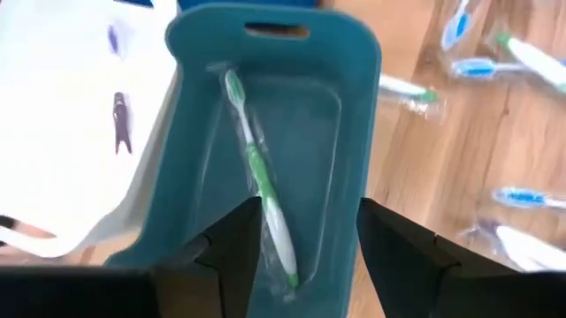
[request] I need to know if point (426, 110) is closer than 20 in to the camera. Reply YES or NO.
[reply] YES
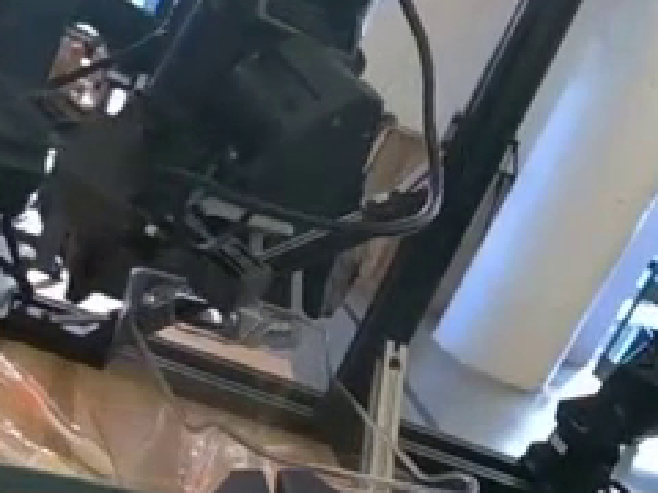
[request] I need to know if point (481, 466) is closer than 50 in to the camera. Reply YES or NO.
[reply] YES
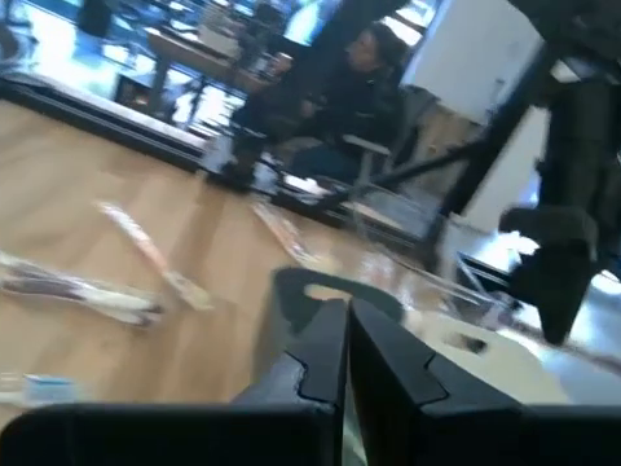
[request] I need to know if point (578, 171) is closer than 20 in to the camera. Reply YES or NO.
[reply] YES
